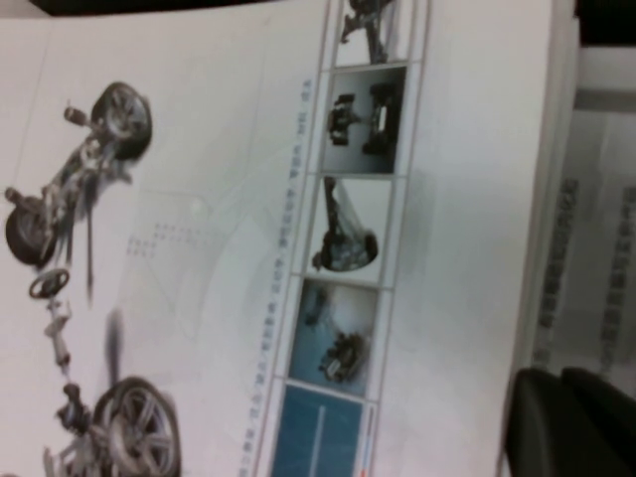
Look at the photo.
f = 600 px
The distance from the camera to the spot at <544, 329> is 146 mm.
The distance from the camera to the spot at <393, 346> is 124 mm.
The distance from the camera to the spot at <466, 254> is 120 mm.
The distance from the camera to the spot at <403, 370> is 123 mm.
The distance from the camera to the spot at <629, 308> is 140 mm.
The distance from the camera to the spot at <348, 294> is 130 mm.
